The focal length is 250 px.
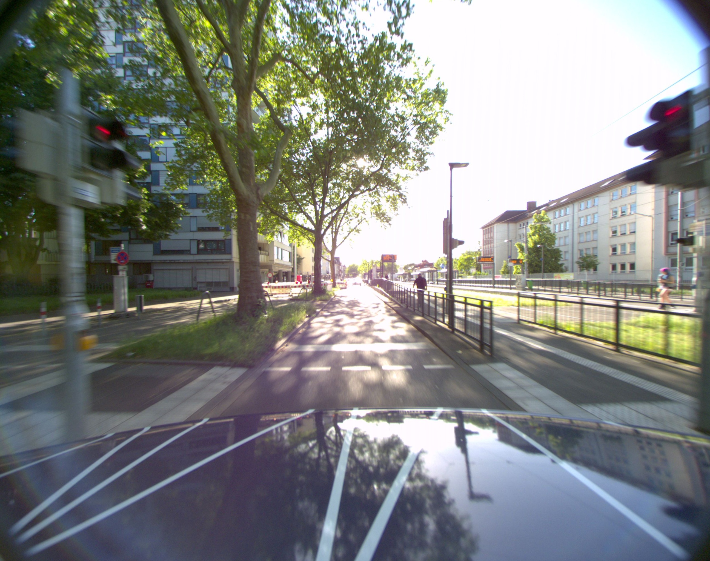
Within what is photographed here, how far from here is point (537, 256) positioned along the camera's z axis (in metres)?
48.7

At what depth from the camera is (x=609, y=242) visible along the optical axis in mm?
44948

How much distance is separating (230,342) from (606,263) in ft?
206

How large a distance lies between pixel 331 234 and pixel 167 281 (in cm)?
2035

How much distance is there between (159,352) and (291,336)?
2977 mm

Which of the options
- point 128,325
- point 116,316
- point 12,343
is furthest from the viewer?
point 116,316

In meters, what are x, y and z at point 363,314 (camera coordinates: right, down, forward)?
(0.33, 1.50, 12.19)

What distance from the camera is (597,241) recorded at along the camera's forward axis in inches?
1860

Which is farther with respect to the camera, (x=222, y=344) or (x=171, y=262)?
(x=171, y=262)

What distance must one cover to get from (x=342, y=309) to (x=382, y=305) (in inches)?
99.3

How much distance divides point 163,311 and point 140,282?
2292cm

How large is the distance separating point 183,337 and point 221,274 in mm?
26837

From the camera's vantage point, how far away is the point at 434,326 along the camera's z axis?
7.70 meters

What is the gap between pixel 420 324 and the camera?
8068 millimetres

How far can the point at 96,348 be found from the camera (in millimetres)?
6168

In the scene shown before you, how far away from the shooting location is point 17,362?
5.20 m

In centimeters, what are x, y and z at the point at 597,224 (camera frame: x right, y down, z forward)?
(4562, -1119, 4722)

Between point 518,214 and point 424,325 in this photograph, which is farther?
point 518,214

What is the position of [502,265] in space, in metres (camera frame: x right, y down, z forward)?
(41.60, -5.12, 71.16)

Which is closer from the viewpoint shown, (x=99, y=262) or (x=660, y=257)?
(x=99, y=262)

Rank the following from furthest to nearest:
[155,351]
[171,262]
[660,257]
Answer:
[660,257]
[171,262]
[155,351]

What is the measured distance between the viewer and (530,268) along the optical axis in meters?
49.9

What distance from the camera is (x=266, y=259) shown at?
1344 inches
